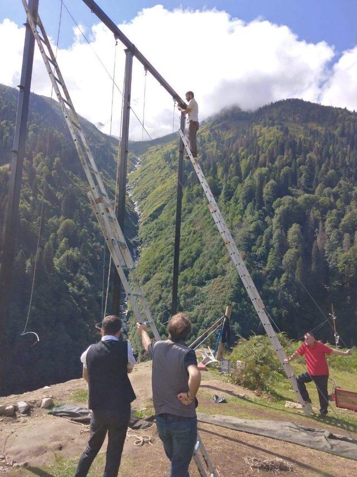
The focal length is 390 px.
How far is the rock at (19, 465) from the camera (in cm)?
459.4
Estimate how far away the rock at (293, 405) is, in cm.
878.9
